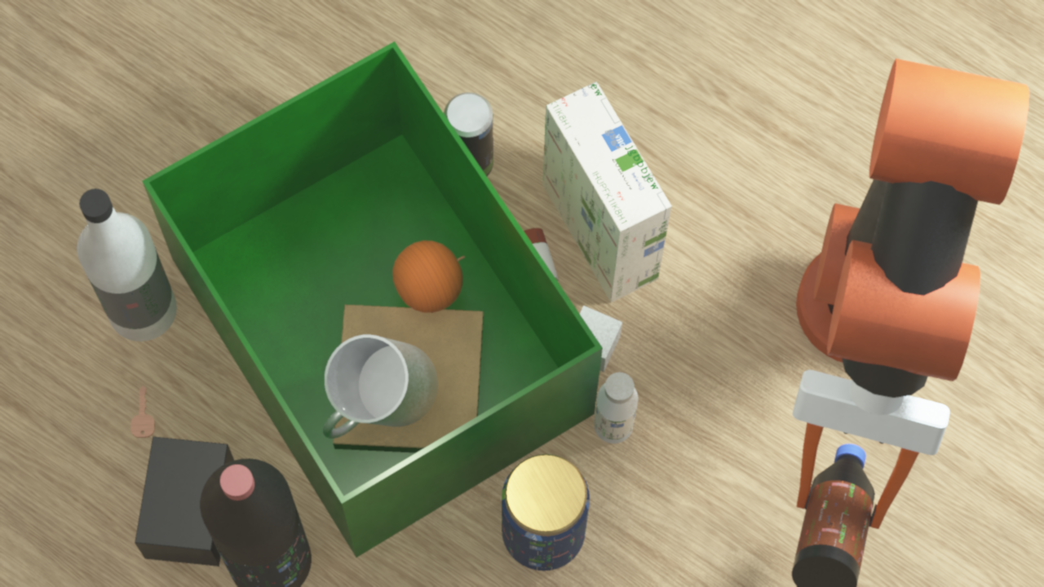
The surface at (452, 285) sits 236 cm from the camera.
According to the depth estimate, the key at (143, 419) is 238 cm from the camera.
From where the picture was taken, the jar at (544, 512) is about 219 cm away.
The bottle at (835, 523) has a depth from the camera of 209 cm.
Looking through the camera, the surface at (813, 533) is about 209 cm away.
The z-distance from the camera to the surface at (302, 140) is 237 cm.
